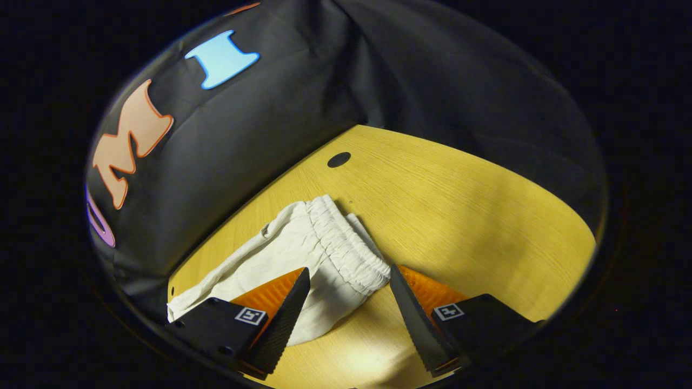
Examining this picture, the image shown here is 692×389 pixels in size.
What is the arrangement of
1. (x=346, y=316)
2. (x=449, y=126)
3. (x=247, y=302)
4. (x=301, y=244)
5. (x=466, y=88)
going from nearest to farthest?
1. (x=247, y=302)
2. (x=346, y=316)
3. (x=301, y=244)
4. (x=466, y=88)
5. (x=449, y=126)

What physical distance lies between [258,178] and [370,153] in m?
0.320

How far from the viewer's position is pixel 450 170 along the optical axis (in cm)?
20.5

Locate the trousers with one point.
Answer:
(260, 260)

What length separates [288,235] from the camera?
0.715ft

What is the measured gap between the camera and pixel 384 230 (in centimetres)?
18.8

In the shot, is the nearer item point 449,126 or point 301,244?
point 301,244

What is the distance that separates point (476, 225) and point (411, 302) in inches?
4.49

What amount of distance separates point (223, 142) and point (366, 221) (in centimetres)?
40.4

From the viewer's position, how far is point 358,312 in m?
0.128

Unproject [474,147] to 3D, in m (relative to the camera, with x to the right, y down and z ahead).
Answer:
(0.353, -0.161, 0.363)

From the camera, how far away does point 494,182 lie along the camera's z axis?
156mm

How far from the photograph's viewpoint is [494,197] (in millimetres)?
144

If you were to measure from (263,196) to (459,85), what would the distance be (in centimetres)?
60.2

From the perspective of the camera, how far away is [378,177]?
0.869 ft

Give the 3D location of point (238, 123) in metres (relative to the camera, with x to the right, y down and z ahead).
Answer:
(-0.266, -0.212, 0.329)

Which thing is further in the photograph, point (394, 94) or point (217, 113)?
point (394, 94)

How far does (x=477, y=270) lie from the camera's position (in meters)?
0.107
